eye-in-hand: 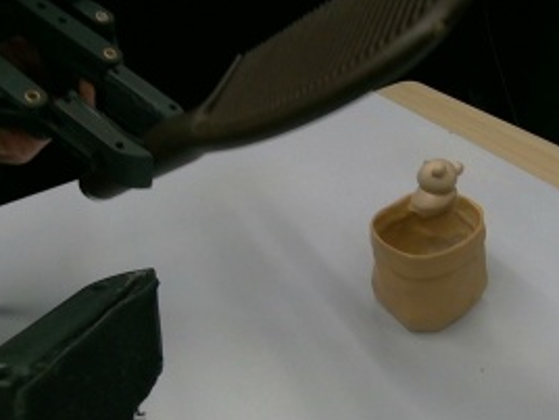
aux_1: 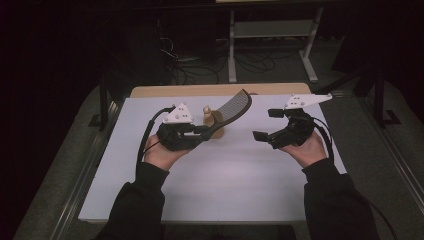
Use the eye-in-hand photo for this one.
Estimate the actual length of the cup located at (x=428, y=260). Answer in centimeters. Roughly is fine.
12 centimetres
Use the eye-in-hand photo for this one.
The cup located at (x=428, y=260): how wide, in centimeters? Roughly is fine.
7 centimetres
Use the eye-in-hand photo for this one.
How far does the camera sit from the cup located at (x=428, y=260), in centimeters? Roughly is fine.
28 centimetres
